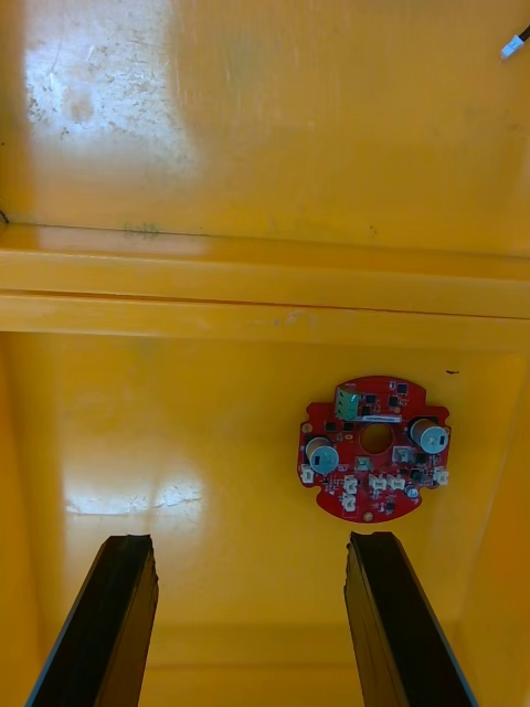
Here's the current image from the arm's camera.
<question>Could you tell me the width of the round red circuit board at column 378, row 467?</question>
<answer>approx. 90 millimetres</answer>
